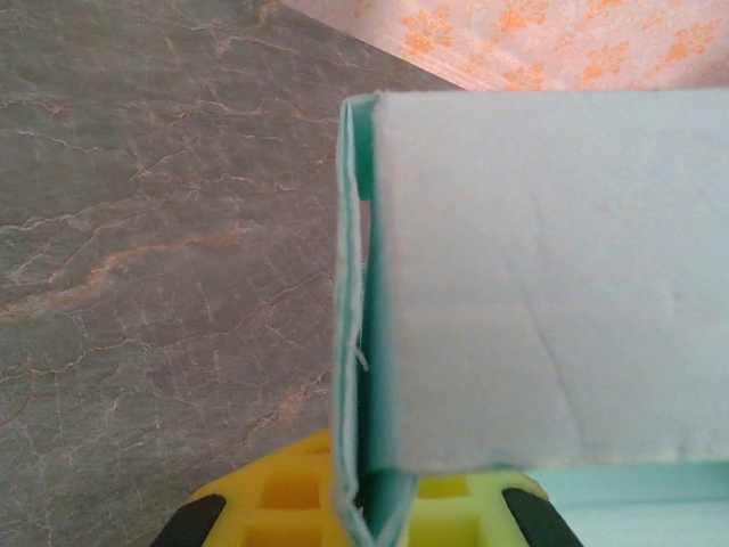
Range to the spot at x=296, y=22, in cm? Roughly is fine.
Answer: 39cm
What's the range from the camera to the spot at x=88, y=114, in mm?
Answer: 244mm
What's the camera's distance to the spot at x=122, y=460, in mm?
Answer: 184mm
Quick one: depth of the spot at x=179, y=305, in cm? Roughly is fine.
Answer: 23cm
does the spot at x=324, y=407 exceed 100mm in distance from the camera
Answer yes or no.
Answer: yes
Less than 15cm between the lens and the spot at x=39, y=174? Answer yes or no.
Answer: no
